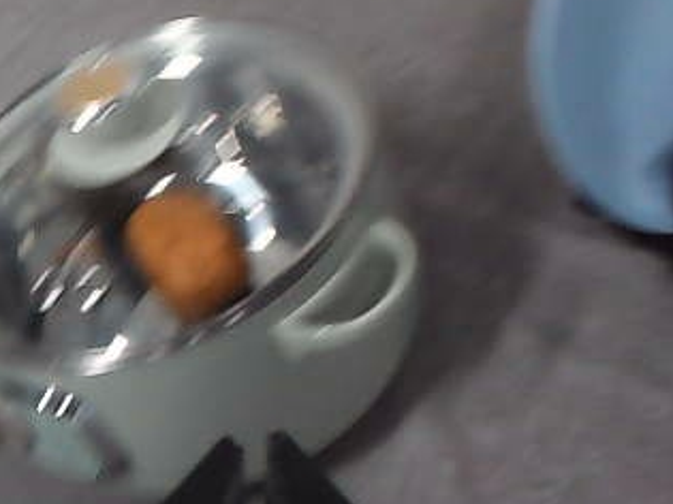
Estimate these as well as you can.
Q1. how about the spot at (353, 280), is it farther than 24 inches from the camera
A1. No.

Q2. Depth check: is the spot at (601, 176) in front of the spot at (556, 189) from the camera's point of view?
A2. Yes.

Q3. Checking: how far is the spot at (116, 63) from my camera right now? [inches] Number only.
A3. 17.8

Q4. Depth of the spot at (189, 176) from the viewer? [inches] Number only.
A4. 22.3

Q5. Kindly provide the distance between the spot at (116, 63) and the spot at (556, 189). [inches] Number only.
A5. 11.0

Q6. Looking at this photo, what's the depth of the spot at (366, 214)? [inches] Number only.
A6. 17.3

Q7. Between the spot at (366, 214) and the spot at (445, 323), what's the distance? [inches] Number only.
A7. 5.1

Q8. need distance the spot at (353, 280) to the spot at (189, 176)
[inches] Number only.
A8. 6.8

